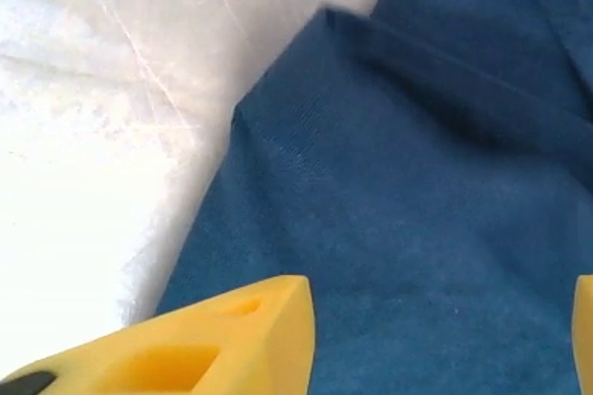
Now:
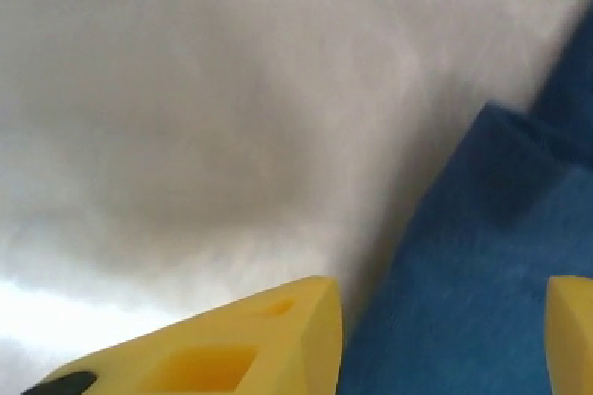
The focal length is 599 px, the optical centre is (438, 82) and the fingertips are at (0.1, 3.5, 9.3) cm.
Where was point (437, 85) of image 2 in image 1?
out of view
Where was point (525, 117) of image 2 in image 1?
[366, 19]
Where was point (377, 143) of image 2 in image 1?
[235, 28]
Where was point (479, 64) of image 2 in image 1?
out of view
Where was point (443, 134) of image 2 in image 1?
[291, 26]
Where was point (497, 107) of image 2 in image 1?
[339, 7]
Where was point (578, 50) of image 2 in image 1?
out of view
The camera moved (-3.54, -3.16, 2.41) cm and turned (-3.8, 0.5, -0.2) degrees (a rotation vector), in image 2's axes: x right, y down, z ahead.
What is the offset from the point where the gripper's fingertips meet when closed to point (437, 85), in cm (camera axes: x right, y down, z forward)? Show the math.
Same point in image 1: out of view, so can't triangulate
Depth: about 10.8 cm
Right of the camera = (x - centre x) * depth / focal length = (437 - 438) * 10.8 / 599 = 0.0 cm
Down from the camera = (y - centre y) * depth / focal length = (85 - 82) * 10.8 / 599 = 0.1 cm
Offset = (right, down, depth) - fingertips = (0.0, 0.1, 10.8) - (0.1, 3.5, 9.3) = (-0.1, -3.4, 1.5) cm
Between the fingers? no
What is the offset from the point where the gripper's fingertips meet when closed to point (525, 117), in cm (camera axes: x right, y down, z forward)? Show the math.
Same point in image 1: (366, 19)
Lens distortion: small
With the camera's turn undone = (366, 19) rotated by (3.8, -0.5, 0.2) degrees = (360, -22)
Parallax in x = 360 - 525 = -165 px
Pixels from centre = 360 - 438 = -78 px
Depth = (focal length * move right - pixels from centre * move ahead) / parallax = (599 * (-3.54) - (-78) * 2.41) / (-165) = (-2120.46 - (-187.98)) / (-165) = -1932.48 / (-165) = 11.7 cm
Right of the camera = (x - centre x) * depth / focal length = (525 - 438) * 11.7 / 599 = 1.7 cm
Down from the camera = (y - centre y) * depth / focal length = (117 - 82) * 11.7 / 599 = 0.7 cm
Offset = (right, down, depth) - fingertips = (1.7, 0.7, 11.7) - (0.1, 3.5, 9.3) = (1.6, -2.8, 2.4) cm
Between the fingers? no
